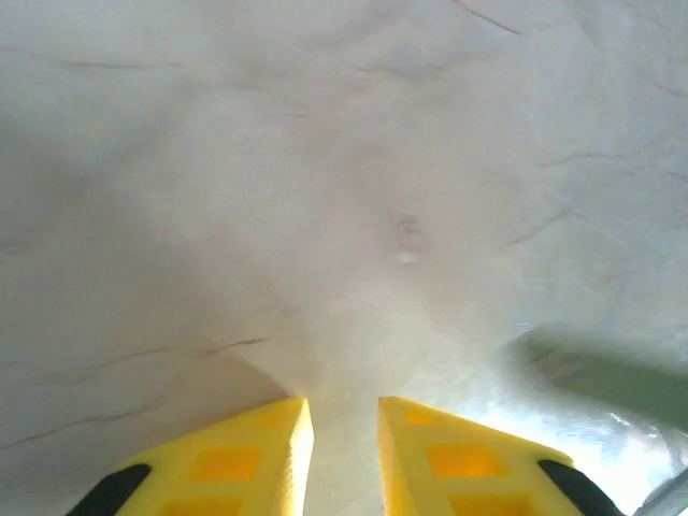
closer: point (x=95, y=398) or point (x=552, y=433):
point (x=95, y=398)
distance camera to point (x=660, y=123) (millimetres):
129
distance camera to point (x=534, y=145) (millimetres):
106
camera range to point (x=139, y=33) (millimetres):
61
viewer distance to point (x=30, y=455) (millimetres):
69
